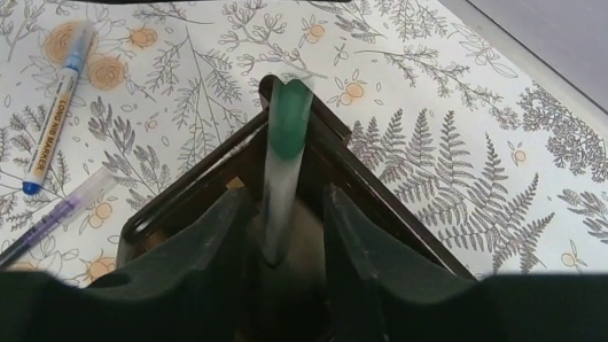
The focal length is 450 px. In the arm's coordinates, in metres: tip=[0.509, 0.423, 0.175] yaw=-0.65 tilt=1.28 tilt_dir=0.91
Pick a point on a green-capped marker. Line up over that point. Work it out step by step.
Green-capped marker: at (291, 99)
Spot straight below the gripper: (283, 263)
Gap right in the picture ≈ 0.002 m
Gap up in the picture ≈ 0.032 m
Picture right, in the arm's axes = (cos(yaw), sin(yaw)) = (cos(-0.65), sin(-0.65)) = (0.796, -0.605)
Picture up, in the arm's axes = (-sin(yaw), cos(yaw)) = (0.605, 0.796)
Move = gap right × picture right + gap up × picture up = 0.002 × (0.796, -0.605) + 0.032 × (0.605, 0.796) = (0.021, 0.024) m
Target = tip + move = (0.509, 0.423) + (0.021, 0.024) = (0.530, 0.447) m
Length of the move = √(0.021² + 0.024²) = 0.032 m
Lined up before the move (within 0.02 m)? 0.032 ≥ 0.02, so no
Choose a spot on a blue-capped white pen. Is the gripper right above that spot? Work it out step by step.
Blue-capped white pen: at (83, 33)
Spot straight below the gripper: (283, 263)
Gap right in the picture ≈ -0.152 m
Gap up in the picture ≈ 0.166 m
Picture right, in the arm's axes = (cos(yaw), sin(yaw)) = (cos(-0.65), sin(-0.65)) = (0.796, -0.605)
Picture up, in the arm's axes = (-sin(yaw), cos(yaw)) = (0.605, 0.796)
Move = gap right × picture right + gap up × picture up = -0.152 × (0.796, -0.605) + 0.166 × (0.605, 0.796) = (-0.021, 0.224) m
Target = tip + move = (0.509, 0.423) + (-0.021, 0.224) = (0.488, 0.647) m
Length of the move = √((-0.021)² + 0.224²) = 0.225 m
Lined up (within 0.02 m)? 0.225 ≥ 0.02, so no
